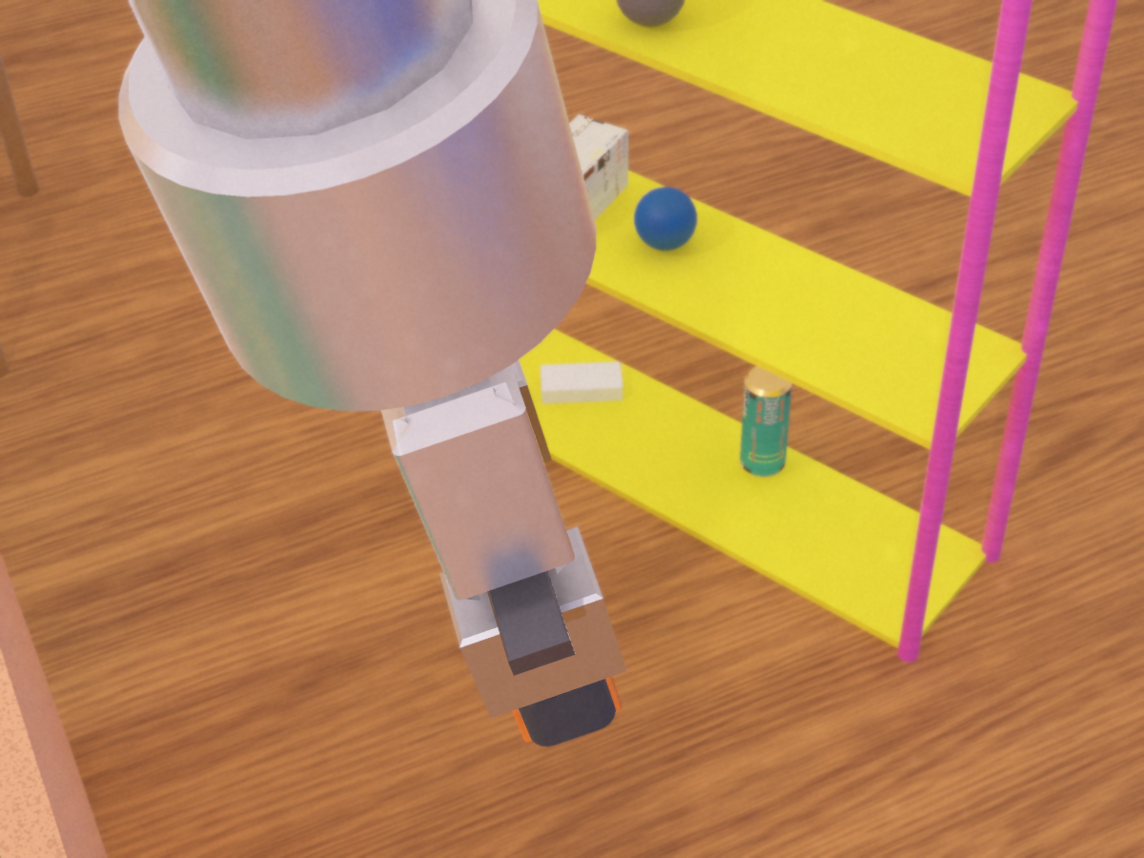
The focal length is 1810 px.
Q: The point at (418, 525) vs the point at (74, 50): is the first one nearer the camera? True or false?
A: true
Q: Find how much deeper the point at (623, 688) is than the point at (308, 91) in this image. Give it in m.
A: 1.59 m
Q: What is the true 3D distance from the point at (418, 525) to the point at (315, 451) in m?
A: 0.18 m
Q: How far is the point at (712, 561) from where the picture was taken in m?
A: 1.99 m
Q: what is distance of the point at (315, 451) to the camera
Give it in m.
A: 2.13 m
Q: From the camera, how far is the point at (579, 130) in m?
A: 1.94 m
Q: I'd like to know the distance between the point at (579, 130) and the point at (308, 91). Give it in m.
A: 1.68 m
